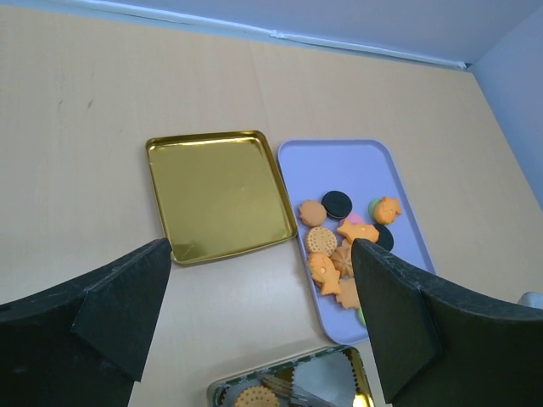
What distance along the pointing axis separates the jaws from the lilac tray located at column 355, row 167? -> About 32.0 cm.
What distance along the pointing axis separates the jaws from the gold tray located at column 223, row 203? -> About 20.5 cm.
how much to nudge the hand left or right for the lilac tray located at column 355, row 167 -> It's 14.2 cm right.
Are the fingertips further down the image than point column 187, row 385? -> No.
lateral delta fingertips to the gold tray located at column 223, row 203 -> Probably 6.1 cm left.
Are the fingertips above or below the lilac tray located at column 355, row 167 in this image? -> In the image, the fingertips are below the lilac tray located at column 355, row 167.
